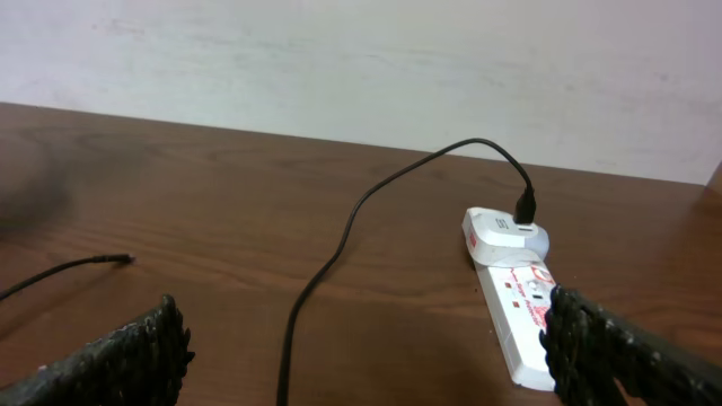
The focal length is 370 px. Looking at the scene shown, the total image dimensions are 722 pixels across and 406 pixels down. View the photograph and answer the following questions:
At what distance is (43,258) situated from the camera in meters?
0.334

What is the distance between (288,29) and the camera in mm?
537

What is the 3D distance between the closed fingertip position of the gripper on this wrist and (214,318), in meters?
0.237

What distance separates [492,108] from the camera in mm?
579

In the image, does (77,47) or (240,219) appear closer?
(240,219)

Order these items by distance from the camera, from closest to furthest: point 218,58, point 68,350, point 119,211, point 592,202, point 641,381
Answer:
point 641,381 → point 68,350 → point 119,211 → point 592,202 → point 218,58

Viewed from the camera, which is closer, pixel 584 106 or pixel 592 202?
pixel 592 202

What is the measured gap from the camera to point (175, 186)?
1.503ft

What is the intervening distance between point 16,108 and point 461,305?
0.794m

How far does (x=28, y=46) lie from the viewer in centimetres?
57.8

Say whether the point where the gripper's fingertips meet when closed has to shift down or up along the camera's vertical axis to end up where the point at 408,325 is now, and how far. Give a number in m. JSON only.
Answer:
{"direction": "down", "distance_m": 0.069}

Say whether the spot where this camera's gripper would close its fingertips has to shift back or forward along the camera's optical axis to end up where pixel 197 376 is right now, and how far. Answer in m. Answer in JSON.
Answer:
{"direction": "forward", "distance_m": 0.157}

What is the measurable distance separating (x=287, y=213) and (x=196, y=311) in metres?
0.158

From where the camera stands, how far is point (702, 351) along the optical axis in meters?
0.309

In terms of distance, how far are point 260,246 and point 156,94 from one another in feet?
1.301

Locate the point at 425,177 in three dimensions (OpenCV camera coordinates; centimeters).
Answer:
(10.0, -3.5, 53.6)

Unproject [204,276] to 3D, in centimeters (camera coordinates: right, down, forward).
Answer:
(-13.9, 6.9, 33.2)

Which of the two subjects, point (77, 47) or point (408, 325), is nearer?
point (408, 325)

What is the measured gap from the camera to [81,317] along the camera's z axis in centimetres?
28.4

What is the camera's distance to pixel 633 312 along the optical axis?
0.338 m

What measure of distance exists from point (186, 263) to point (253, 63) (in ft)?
1.150

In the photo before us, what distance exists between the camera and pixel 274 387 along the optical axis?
250 millimetres

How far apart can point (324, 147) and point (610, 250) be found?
415mm

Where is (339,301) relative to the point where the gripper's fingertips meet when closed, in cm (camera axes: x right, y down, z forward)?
(-1.6, 5.3, 22.5)

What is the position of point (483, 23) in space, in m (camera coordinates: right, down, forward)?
(0.179, -0.253, 0.516)

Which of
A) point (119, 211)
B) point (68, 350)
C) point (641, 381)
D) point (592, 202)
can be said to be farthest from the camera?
point (592, 202)

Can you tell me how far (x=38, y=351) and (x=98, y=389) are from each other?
27.2 cm
